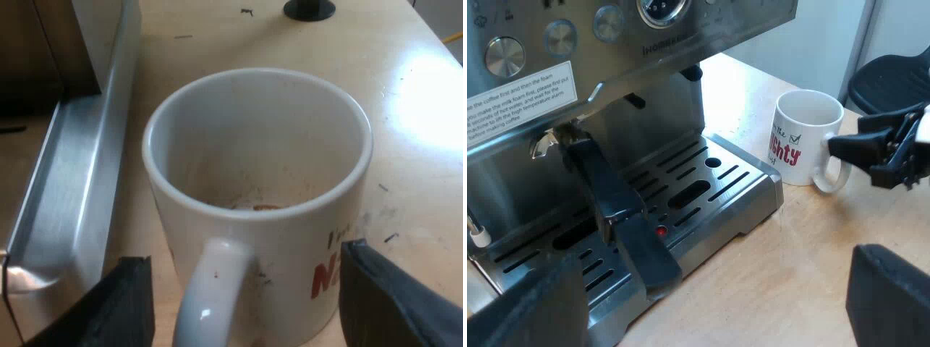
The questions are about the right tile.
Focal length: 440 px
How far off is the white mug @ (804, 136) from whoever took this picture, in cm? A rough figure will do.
Measured from the camera, the white mug @ (804, 136) is 50 cm away.
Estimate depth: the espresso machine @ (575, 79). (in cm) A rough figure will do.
The camera sees the espresso machine @ (575, 79) at a depth of 24 cm.
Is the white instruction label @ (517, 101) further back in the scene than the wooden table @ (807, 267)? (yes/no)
no
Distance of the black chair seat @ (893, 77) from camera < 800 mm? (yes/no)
no
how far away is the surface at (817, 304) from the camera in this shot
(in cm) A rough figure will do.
The distance from the camera to the surface at (817, 304) is 43 cm.
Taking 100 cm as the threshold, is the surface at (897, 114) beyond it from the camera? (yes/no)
no
